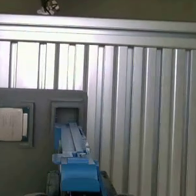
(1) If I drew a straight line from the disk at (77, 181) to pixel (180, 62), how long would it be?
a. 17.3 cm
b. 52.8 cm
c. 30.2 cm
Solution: c. 30.2 cm
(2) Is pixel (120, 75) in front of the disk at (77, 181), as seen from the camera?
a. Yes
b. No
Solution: b. No
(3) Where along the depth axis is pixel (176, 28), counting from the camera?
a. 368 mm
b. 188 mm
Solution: a. 368 mm
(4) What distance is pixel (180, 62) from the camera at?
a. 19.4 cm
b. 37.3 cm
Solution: b. 37.3 cm
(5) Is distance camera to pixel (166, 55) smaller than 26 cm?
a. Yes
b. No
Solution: b. No
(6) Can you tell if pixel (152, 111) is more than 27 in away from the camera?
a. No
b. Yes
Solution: a. No
